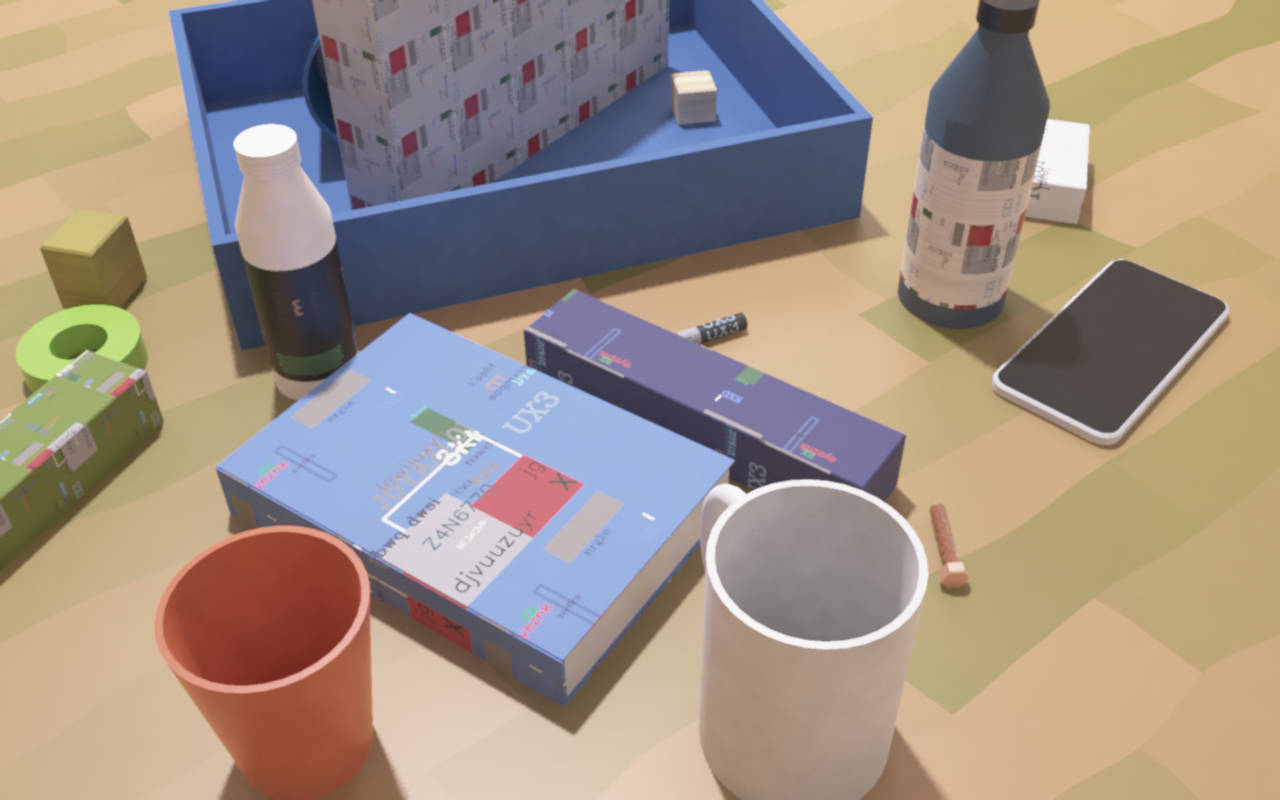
The bolt at (947, 550) — depth? No need to be exact.
The bolt at (947, 550) lies at roughly 63 cm from the camera.

I'm checking: the point at (832, 477) further than 100 cm from the camera?
No.

For the log: distance between the bolt at (947, 550) and the book at (484, 499)? No need to be exact.
The book at (484, 499) lies at a distance from the bolt at (947, 550) of about 23 cm.

camera to the battery at (716, 329) distance pls
No need to be exact.
The z-distance from the camera to the battery at (716, 329) is 75 cm.

I'd like the distance from the camera to the mug at (807, 590). No need to be exact.
The photo places the mug at (807, 590) at a depth of 56 cm.

Depth estimate for the point at (782, 532), please. No need to be exact.
From the look of it, the point at (782, 532) is 53 cm from the camera.

